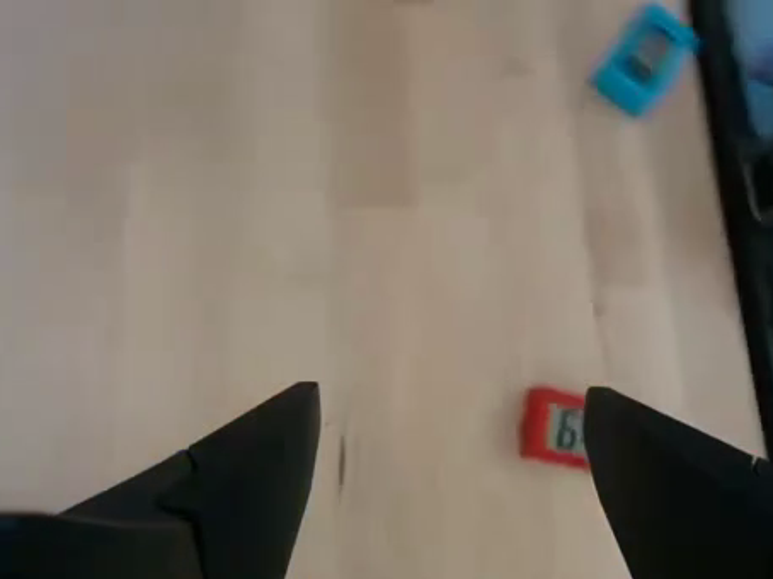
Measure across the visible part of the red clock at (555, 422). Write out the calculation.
Real size: about 3.5 cm
Edges: (555, 389), (555, 462)
Size in pixels = 462 - 389 = 73 px
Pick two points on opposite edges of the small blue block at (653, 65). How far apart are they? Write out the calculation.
Real size: about 4.0 cm
Edges: (618, 41), (674, 80)
Size in pixels = sqrt((674 - 618)^2 + (80 - 41)^2) = 68 px
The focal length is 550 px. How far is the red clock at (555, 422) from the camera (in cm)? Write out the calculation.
Distance = focal length * real size / size in pixels = 550 * 3.5 / 73 = 26.4 cm
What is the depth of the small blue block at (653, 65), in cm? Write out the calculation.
Distance = focal length * real size / size in pixels = 550 * 4.0 / 68 = 32.4 cm
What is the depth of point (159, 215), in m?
0.257
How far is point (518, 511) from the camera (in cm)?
26.3
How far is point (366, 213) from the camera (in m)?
0.278
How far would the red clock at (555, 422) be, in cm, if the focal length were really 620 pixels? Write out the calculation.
Distance = focal length * real size / size in pixels = 620 * 3.5 / 73 = 29.7 cm
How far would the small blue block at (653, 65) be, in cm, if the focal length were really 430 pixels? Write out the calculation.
Distance = focal length * real size / size in pixels = 430 * 4.0 / 68 = 25.3 cm
